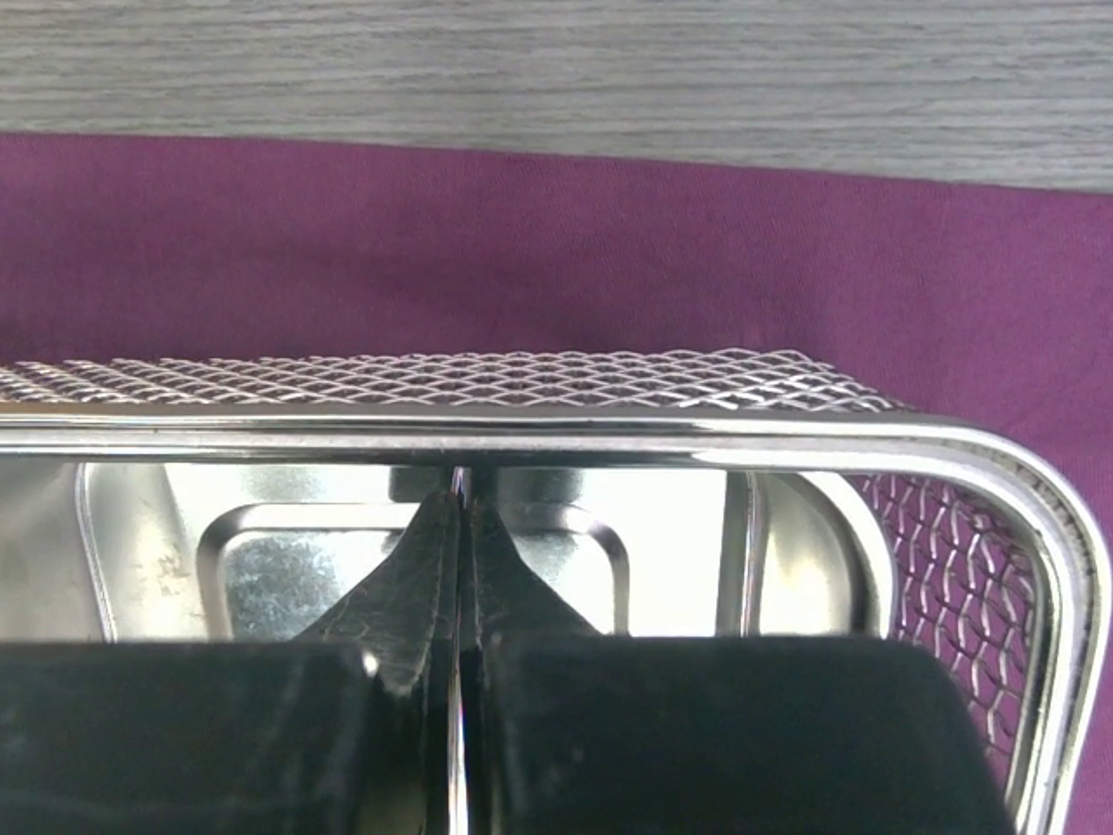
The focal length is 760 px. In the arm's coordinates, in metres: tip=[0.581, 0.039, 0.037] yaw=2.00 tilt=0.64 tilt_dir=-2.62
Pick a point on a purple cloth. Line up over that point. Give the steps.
Purple cloth: at (1018, 305)
Spot straight below the gripper: (464, 496)
Error right in the image: about 0.106 m
Error up in the image: about 0.042 m
Image right, in the arm's axes = (cos(yaw), sin(yaw)) = (cos(2.00), sin(2.00)) = (-0.416, 0.909)
Image up, in the arm's axes = (-sin(yaw), cos(yaw)) = (-0.909, -0.416)
Move = error right * image right + error up * image up = 0.106 * (-0.416, 0.909) + 0.042 * (-0.909, -0.416) = (-0.082, 0.079) m
Goal = tip + move = (0.581, 0.039) + (-0.082, 0.079) = (0.499, 0.118) m
Length of the move = sqrt((-0.082)^2 + 0.079^2) = 0.114 m
Lined up before moving (within 0.02 m)? 0.114 >= 0.02, so no
